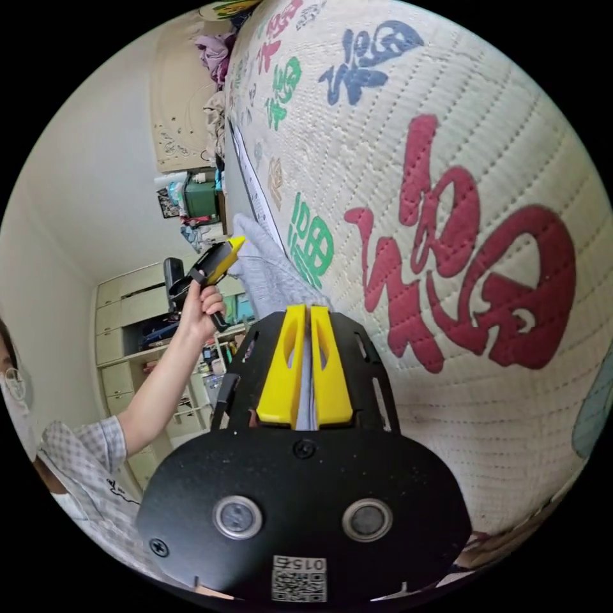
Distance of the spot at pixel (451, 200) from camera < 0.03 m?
No.

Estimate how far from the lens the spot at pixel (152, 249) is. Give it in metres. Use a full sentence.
The z-distance from the camera to the spot at pixel (152, 249) is 2.282 m.

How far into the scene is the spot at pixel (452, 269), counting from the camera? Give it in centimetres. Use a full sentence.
The depth of the spot at pixel (452, 269) is 7.4 cm.

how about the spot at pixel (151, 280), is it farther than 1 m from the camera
Yes.

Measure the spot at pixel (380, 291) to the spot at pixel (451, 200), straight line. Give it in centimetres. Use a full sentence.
The segment joining the spot at pixel (380, 291) and the spot at pixel (451, 200) has a length of 8.2 cm.

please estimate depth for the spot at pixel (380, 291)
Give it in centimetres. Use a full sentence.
The distance from the camera to the spot at pixel (380, 291) is 13.2 cm.

